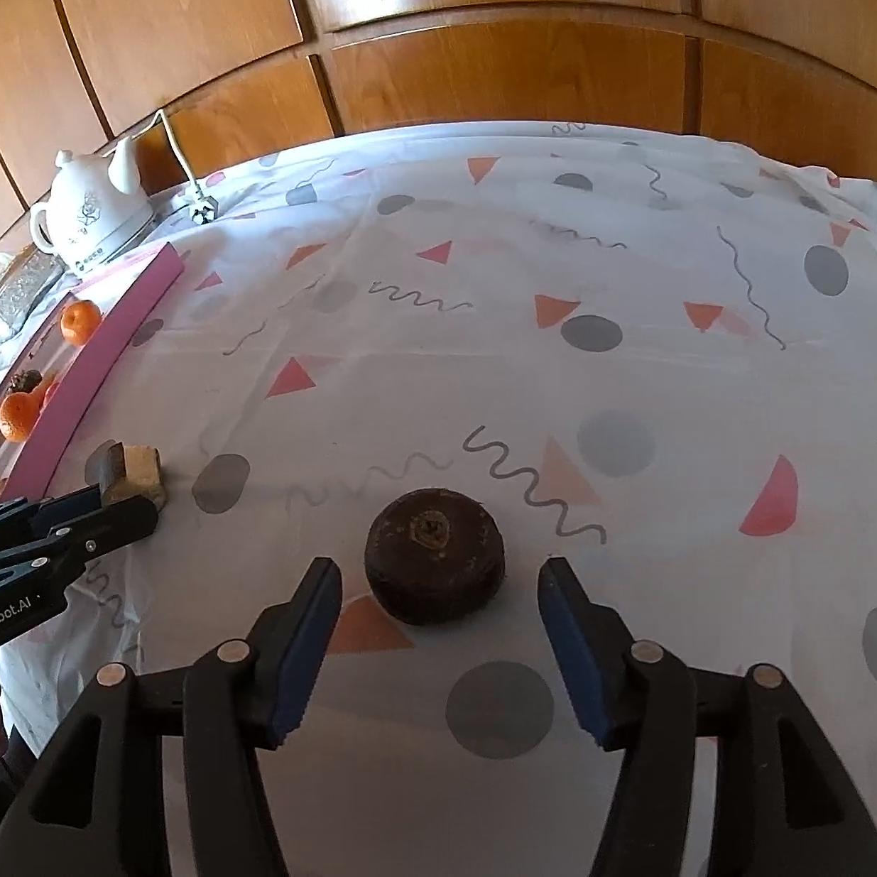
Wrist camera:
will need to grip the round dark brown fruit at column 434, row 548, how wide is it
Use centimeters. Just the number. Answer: 3.9
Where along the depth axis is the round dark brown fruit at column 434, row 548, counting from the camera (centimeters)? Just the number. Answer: 11.8
